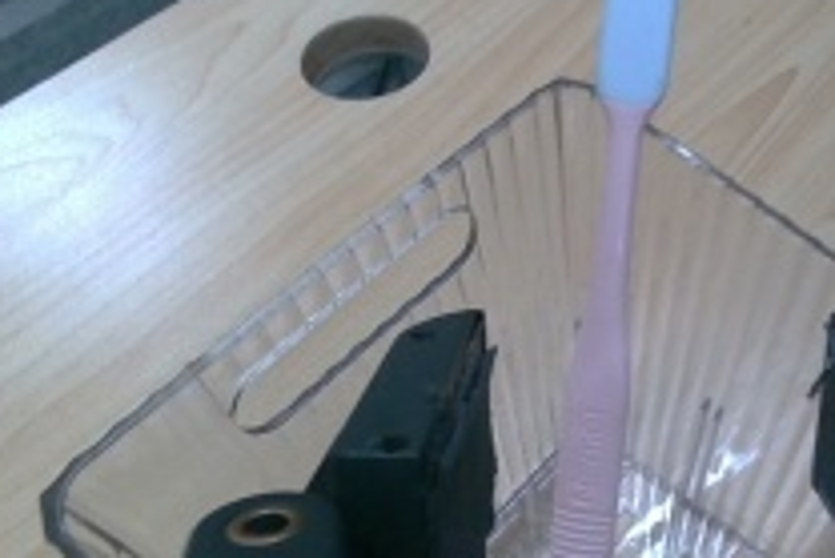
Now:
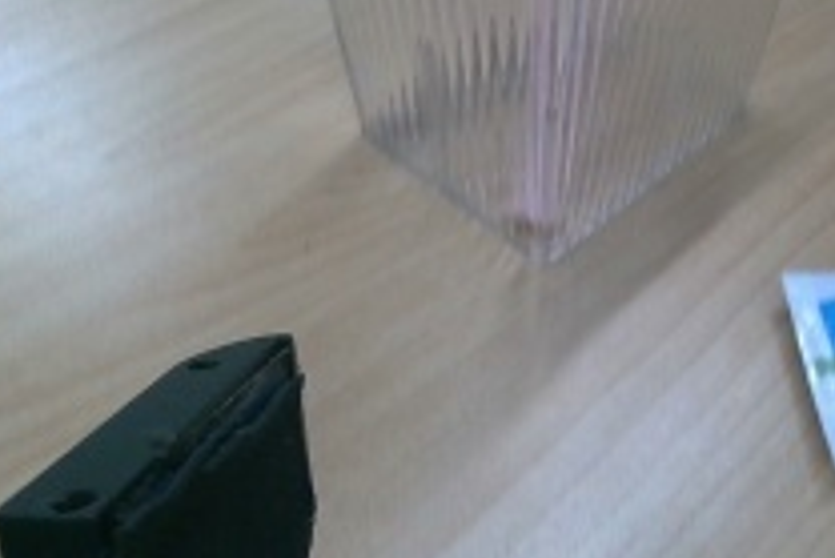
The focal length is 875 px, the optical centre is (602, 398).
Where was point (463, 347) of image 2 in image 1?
out of view
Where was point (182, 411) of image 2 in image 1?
on the gripper
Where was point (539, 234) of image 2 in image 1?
out of view
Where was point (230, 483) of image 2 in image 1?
on the gripper
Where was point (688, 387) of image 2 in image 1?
out of view
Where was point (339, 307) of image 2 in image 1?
out of view
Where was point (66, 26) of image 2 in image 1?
out of view
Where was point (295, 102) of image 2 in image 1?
out of view
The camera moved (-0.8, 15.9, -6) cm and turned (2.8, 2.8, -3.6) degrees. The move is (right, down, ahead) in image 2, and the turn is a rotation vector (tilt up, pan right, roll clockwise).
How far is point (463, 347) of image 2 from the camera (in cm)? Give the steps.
Match in image 1: out of view, so can't triangulate
Estimated depth: about 22.3 cm
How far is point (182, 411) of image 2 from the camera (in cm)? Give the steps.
Match in image 1: it moves with the camera, so can't triangulate
Estimated depth: about 7.9 cm
